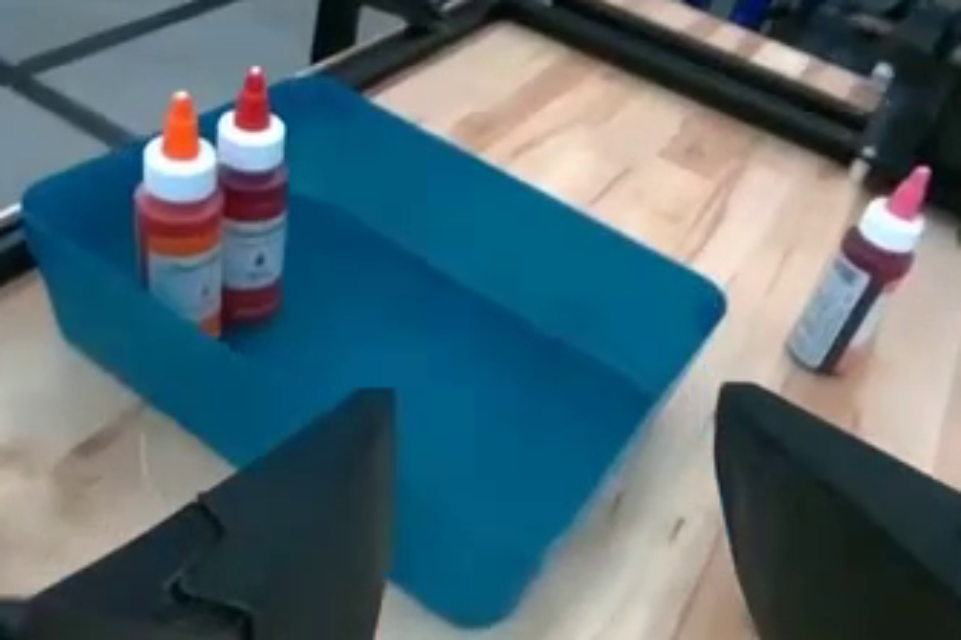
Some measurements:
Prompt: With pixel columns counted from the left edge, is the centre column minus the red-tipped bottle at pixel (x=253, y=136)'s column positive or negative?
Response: Positive.

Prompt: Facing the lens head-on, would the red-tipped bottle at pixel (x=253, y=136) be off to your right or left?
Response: Right.

